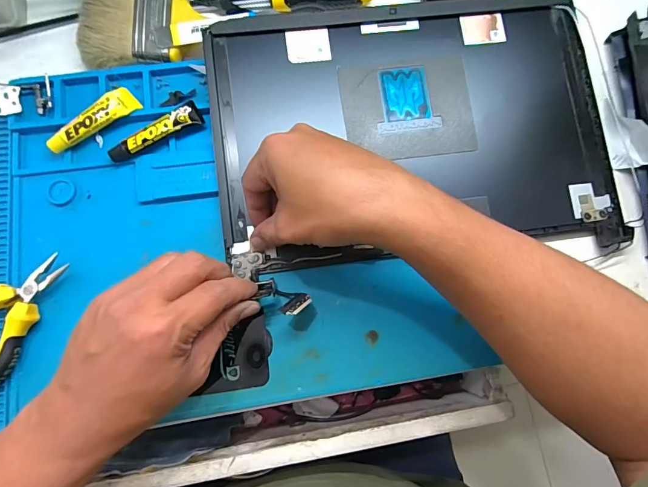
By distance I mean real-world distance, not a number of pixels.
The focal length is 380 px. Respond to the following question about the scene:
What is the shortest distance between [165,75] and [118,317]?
0.25m

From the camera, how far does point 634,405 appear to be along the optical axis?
0.21 m

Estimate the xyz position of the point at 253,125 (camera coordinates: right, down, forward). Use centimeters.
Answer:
(-6.5, -10.8, 35.0)

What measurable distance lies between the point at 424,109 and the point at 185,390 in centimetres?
30.9

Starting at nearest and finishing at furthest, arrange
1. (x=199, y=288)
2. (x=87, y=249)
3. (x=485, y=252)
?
(x=485, y=252) < (x=199, y=288) < (x=87, y=249)

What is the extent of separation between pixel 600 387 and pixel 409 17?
0.34 metres

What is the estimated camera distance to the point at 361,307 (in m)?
0.33

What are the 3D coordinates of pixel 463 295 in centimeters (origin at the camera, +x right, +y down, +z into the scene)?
(8.7, 3.3, 23.7)

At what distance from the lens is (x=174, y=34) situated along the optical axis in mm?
354

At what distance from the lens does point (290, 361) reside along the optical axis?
1.047 feet

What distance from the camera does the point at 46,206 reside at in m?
0.33

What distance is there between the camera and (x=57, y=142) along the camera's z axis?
0.33m

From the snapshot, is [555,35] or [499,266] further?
[555,35]

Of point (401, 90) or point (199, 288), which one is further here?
point (401, 90)

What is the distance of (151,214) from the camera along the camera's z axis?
340 millimetres

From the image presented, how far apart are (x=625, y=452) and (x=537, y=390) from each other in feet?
0.19

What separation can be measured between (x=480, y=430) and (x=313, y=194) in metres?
1.07

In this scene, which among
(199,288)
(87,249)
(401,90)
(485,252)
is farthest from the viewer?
(401,90)

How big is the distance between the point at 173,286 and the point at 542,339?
0.742ft

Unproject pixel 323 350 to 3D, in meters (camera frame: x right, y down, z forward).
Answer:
(0.000, 0.091, 0.322)

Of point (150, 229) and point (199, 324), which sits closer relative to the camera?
point (199, 324)

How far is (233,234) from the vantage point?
0.33m

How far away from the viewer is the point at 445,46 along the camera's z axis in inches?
14.39
